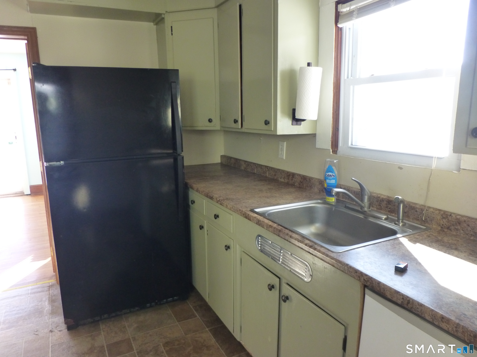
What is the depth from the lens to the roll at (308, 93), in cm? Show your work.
Opposite edges: (311, 66), (305, 119)
Actual span across the view ≈ 31.1 cm
Apparent span = sqrt((311 - 305)^2 + (119 - 66)^2) = 53 px
Focal length ≈ 330 px
Distance = focal length * actual span / apparent span = 330 * 31.1 / 53 = 193.6 cm
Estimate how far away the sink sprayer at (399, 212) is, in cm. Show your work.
Opposite edges: (399, 196), (400, 226)
Actual span across the view ≈ 13.3 cm
Apparent span = sqrt((400 - 399)^2 + (226 - 196)^2) = 30 px
Distance = focal length * actual span / apparent span = 330 * 13.3 / 30 = 146.3 cm
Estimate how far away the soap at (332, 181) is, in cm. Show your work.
Opposite edges: (331, 159), (329, 201)
Actual span across the view ≈ 23.9 cm
Apparent span = sqrt((331 - 329)^2 + (201 - 159)^2) = 42 px
Distance = focal length * actual span / apparent span = 330 * 23.9 / 42 = 187.8 cm
